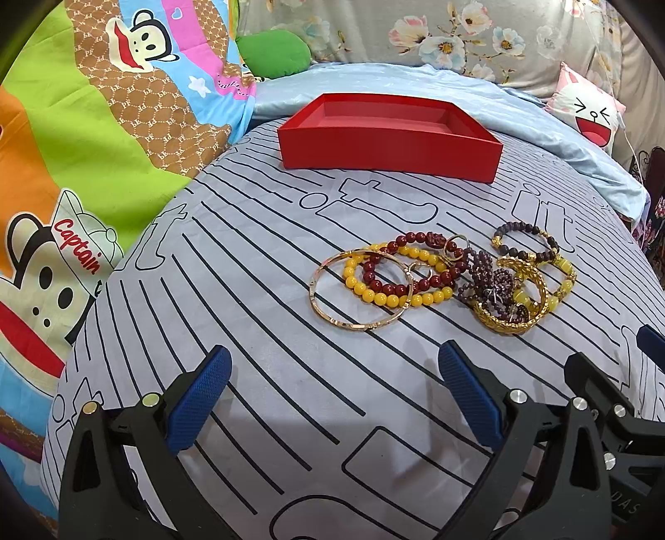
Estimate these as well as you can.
Question: Need depth of point [257, 74] from the camera.
Answer: About 0.741 m from the camera.

Question: Which has the larger distance to the camera, point [489, 79] or point [405, 332]?
Answer: That's point [489, 79].

Question: For point [318, 235] and point [346, 153], which is farther from the camera?
Answer: Point [346, 153], by depth.

Question: At what distance from the camera does point [531, 295] appear?
Answer: Estimated at 0.142 m.

Question: i need the depth for point [215, 99]
Answer: About 0.406 m from the camera.

Question: what is distance between point [489, 79] and point [215, 99]
Answer: ~1.205 m

